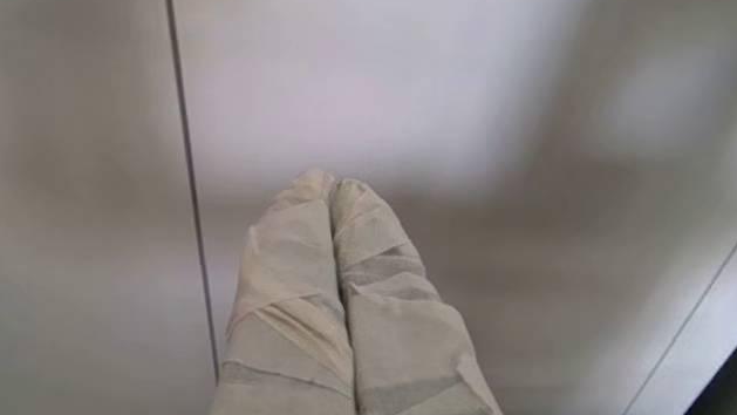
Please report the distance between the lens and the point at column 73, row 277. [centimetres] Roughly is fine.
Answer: Roughly 66 cm from the viewpoint.
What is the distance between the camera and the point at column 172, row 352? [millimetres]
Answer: Approximately 760 mm.
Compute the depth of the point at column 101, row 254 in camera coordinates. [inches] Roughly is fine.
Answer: 25 in, roughly.
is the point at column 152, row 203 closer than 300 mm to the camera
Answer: nope
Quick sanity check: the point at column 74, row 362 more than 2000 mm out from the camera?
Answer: nope
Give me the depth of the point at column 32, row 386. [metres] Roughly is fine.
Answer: Close to 0.79 m.
